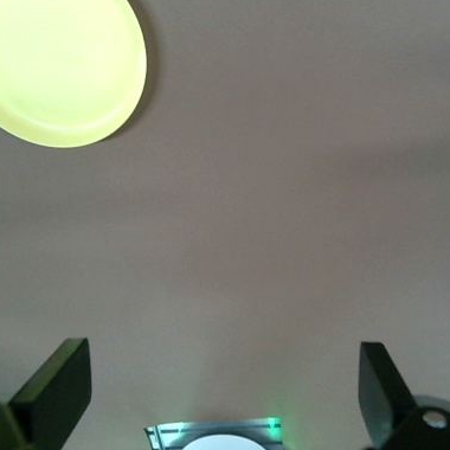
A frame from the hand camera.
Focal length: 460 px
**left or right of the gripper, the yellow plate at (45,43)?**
Left

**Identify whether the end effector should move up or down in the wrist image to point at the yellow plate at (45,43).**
Up

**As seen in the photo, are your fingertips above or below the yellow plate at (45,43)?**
Below

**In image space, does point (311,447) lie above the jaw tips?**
No

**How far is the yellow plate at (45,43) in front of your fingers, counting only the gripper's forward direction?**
About 29.6 cm

